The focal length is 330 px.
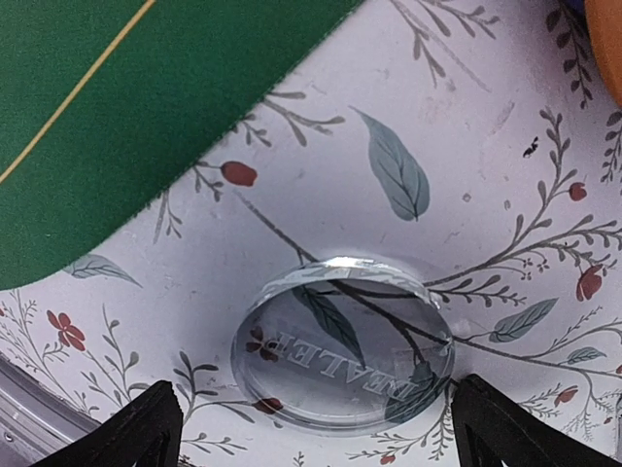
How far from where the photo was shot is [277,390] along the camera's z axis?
9.4cm

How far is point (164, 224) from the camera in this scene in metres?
0.078

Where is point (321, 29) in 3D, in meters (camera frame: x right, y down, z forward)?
(0.002, -0.041, 0.059)

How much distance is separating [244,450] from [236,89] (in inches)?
5.08

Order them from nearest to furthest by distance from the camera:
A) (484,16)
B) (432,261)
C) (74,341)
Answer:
(484,16), (432,261), (74,341)

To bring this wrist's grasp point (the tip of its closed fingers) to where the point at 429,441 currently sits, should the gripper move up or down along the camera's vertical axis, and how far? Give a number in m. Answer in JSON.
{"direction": "down", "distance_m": 0.028}

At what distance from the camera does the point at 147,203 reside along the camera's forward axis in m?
0.075

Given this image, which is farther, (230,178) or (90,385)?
(90,385)

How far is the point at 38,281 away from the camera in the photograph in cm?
9.0

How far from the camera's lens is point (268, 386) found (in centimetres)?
9.4

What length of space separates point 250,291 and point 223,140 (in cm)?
3.8

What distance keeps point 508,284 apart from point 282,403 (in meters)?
0.077

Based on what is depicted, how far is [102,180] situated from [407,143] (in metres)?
0.075

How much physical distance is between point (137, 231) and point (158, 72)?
0.134 feet

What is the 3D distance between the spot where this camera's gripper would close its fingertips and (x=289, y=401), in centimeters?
1.0

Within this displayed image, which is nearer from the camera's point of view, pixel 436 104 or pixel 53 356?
pixel 436 104

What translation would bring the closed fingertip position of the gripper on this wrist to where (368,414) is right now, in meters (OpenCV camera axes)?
(0.017, 0.008, 0.004)

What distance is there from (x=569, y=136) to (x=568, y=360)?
7.9 cm

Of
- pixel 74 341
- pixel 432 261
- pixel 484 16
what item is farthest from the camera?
pixel 74 341

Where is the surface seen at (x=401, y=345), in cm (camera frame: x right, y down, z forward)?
(2.4, 3.1, 8.4)

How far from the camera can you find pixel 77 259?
82 millimetres

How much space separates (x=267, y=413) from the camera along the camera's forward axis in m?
0.100

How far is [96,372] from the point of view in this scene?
103 millimetres

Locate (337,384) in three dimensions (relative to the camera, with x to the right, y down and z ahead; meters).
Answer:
(0.008, 0.046, 0.092)

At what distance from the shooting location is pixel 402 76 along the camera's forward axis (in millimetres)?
62

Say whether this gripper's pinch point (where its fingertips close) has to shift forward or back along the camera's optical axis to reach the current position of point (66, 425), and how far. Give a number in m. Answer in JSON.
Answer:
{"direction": "forward", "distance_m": 0.041}

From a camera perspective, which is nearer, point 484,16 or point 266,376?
point 484,16
